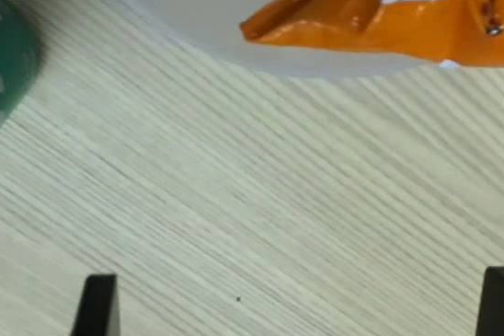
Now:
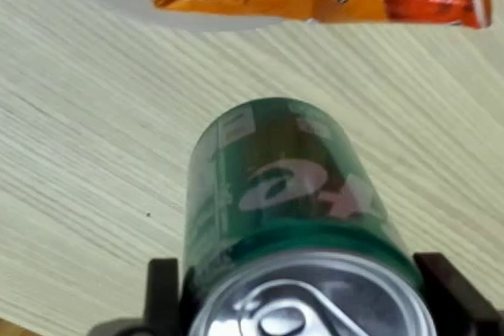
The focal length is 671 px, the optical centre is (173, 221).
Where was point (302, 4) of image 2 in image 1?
[437, 36]
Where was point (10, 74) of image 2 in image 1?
[91, 132]
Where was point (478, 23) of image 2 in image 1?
out of view
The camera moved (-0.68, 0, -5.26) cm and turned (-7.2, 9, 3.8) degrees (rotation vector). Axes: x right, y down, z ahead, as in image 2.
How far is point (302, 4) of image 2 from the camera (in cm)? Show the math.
In image 1: (437, 36)
Lens distortion: small
With the camera's turn undone = (437, 36) rotated by (7.2, -9, -3.8) degrees = (315, -61)
Disparity in y = -61 − 4 = -65 px
Pixels from centre = -61 − 221 = -282 px
Depth = (focal length × move down − pixels from centre × move ahead) ÷ disparity = (671 × 0 − (-282) × (-5.26)) ÷ (-65) = (0 − 1483.32) ÷ (-65) = -1483.32 ÷ (-65) = 22.8 cm
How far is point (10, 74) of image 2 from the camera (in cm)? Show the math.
In image 1: (91, 132)
Lens distortion: small
With the camera's turn undone = (91, 132) rotated by (7.2, -9, -3.8) degrees = (-32, 49)
Disparity in x = -32 − 10 = -42 px
Pixels from centre = -32 − 173 = -205 px
Depth = (focal length × move right − pixels from centre × move ahead) ÷ disparity = (671 × (-0.68) − (-205) × (-5.26)) ÷ (-42) = (-456.28 − 1078.3) ÷ (-42) = -1534.58 ÷ (-42) = 36.5 cm
